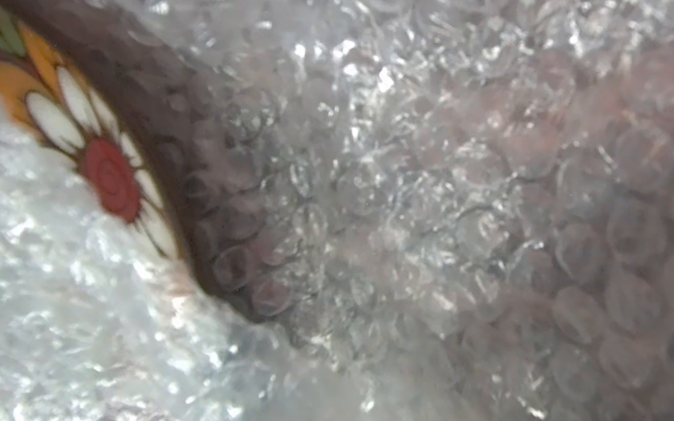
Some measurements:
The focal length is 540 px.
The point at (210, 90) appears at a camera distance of 12.2 cm.
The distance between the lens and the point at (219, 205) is 12.6 cm.
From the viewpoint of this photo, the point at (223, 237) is 12.6 cm away.
